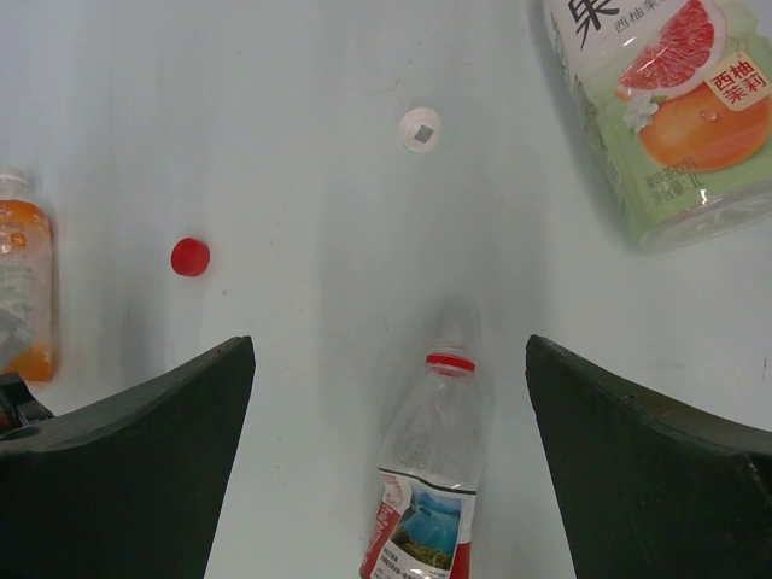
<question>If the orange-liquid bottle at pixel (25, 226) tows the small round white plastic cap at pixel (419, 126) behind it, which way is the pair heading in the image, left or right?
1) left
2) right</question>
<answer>1</answer>
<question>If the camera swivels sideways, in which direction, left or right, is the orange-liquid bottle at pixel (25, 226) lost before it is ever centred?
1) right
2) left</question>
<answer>1</answer>
